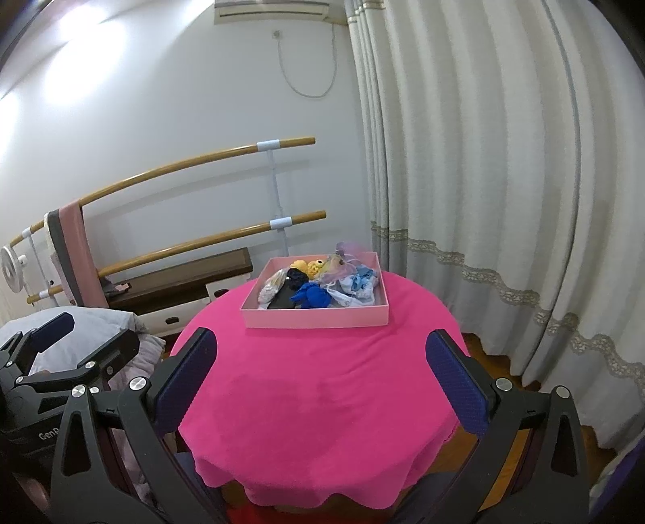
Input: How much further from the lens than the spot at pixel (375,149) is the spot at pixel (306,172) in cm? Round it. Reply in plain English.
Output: Around 25cm, I think.
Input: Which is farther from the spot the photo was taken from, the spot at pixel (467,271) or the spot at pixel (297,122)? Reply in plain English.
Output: I think the spot at pixel (297,122).
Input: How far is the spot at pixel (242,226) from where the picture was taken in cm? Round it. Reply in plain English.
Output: 172cm from the camera.
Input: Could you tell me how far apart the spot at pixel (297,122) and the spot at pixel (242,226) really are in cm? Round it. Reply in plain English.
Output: Straight line: 85cm.
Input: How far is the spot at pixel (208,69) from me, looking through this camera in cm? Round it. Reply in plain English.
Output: Its depth is about 119cm.
